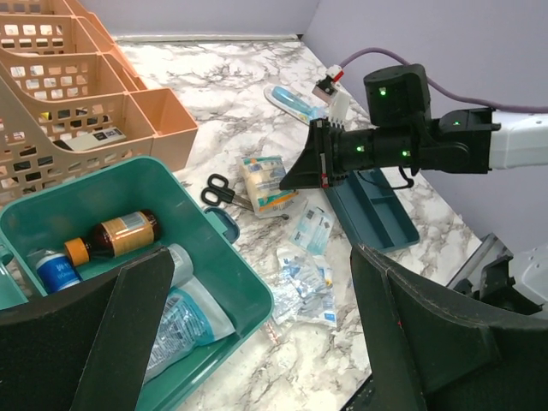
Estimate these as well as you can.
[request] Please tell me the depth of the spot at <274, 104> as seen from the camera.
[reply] ~720 millimetres
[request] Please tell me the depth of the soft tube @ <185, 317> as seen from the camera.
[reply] ~378 millimetres
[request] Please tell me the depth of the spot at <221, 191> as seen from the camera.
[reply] ~526 millimetres
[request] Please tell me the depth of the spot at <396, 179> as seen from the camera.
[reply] ~760 millimetres
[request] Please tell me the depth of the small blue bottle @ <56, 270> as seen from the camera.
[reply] ~345 millimetres
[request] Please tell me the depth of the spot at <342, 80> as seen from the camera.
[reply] ~935 millimetres
